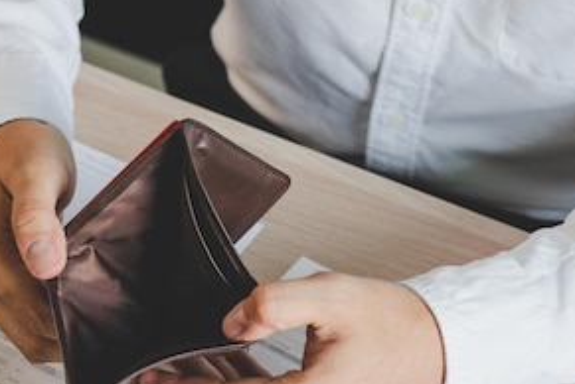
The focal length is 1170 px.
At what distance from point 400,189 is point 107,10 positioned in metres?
0.77

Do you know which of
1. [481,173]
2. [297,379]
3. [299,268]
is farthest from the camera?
[481,173]

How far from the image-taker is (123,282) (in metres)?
0.71

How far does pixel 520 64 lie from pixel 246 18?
0.27m

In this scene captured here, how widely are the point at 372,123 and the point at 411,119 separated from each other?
4cm

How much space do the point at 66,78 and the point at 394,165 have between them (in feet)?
1.17

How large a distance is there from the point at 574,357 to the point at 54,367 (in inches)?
13.3

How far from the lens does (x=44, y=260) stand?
2.17 ft

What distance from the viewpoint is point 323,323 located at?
702 millimetres

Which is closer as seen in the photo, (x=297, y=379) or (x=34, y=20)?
(x=297, y=379)

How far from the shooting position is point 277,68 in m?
1.14

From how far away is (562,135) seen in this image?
107 centimetres

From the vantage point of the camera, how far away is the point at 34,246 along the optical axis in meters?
0.66

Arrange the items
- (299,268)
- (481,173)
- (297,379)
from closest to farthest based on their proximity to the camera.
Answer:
(297,379) < (299,268) < (481,173)

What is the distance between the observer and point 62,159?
0.78 metres

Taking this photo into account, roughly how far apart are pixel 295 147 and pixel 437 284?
0.20m

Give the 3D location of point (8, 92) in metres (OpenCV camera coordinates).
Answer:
(-0.20, -0.07, 0.83)

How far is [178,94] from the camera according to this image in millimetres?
1299

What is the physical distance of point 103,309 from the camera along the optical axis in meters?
0.70

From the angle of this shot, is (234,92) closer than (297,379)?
No

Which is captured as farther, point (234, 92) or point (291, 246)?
point (234, 92)

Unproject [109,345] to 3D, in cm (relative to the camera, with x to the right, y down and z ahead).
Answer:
(-10, 9, 68)

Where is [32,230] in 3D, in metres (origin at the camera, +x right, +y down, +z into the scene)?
(-0.15, 0.02, 0.67)
